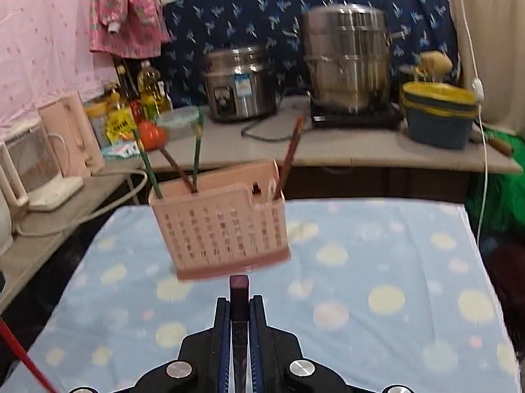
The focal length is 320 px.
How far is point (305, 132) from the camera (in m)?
0.886
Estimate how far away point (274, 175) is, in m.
0.477
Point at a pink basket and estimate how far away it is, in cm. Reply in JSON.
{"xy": [230, 227], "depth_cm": 45.1}
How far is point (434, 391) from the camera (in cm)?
26.8
